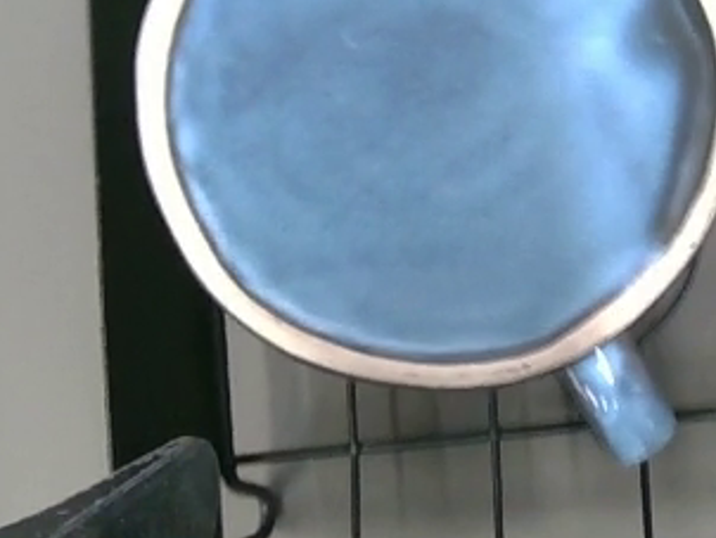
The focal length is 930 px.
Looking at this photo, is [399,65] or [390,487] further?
[390,487]

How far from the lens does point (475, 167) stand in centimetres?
15.2

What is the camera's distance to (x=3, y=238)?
0.289 metres

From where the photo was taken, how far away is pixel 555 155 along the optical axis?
0.149 meters

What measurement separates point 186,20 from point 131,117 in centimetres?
5.4

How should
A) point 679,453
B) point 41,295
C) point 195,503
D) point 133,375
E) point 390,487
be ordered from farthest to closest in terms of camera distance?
point 41,295, point 390,487, point 679,453, point 133,375, point 195,503

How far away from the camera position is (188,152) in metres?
0.156

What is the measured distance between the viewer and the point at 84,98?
11.35 inches

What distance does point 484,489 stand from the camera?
239 mm

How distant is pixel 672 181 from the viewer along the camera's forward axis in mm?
144

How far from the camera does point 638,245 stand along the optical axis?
14.4 cm

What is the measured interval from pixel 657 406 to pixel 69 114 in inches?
7.68

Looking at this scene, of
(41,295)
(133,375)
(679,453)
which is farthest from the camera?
(41,295)

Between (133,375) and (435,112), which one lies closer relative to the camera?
(435,112)

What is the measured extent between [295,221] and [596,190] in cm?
4.9

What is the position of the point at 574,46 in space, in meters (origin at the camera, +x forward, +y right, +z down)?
(0.150, 0.035, -0.036)

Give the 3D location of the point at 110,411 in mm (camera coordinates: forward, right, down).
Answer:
(193, -49, 29)

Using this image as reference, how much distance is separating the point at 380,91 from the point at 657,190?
0.158ft

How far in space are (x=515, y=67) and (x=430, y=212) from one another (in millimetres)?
27

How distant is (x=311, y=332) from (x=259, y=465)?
123mm

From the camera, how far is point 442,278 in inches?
5.91

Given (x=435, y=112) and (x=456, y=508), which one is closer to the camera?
(x=435, y=112)

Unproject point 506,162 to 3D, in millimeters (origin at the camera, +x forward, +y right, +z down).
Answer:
(151, 24, -17)
